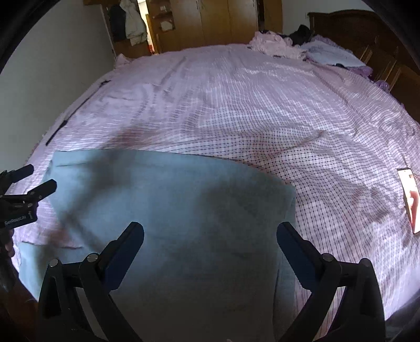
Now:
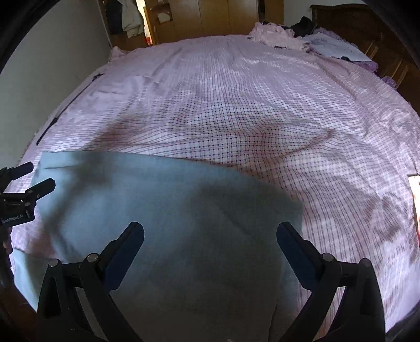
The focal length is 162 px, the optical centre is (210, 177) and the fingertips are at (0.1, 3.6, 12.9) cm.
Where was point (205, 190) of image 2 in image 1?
[214, 182]
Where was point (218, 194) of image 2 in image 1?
[224, 185]
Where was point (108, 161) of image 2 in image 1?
[126, 158]
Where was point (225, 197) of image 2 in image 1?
[230, 188]
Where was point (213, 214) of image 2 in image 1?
[219, 205]
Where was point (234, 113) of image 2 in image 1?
[237, 118]
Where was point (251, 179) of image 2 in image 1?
[252, 171]
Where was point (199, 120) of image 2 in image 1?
[207, 124]
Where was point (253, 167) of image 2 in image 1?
[253, 161]
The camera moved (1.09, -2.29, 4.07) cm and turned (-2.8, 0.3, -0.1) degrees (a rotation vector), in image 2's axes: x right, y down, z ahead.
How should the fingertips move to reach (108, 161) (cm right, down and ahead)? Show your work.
Same point in image 1: (126, 158)
Lens distortion: too large to triangulate
Depth by eye ≈ 23.4 cm
Right of the camera ≈ -17.2 cm
Down from the camera ≈ -2.6 cm
Offset = (right, down, depth) - fingertips = (-17.2, -2.6, 23.4) - (0.1, 3.6, 12.9) = (-17.3, -6.2, 10.5) cm
Between the fingers? no
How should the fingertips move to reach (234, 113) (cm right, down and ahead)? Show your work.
Same point in image 1: (237, 118)
Lens distortion: small
Without the rotation = (237, 118) rotated by (2.8, -0.3, 0.1) degrees = (237, 109)
Shift in y = 109 - 113 = -4 px, too small to triangulate
Depth by eye ≈ 25.5 cm
Right of the camera ≈ 4.1 cm
Down from the camera ≈ -10.6 cm
Offset = (right, down, depth) - fingertips = (4.1, -10.6, 25.5) - (0.1, 3.6, 12.9) = (4.0, -14.2, 12.6) cm
Between the fingers? no
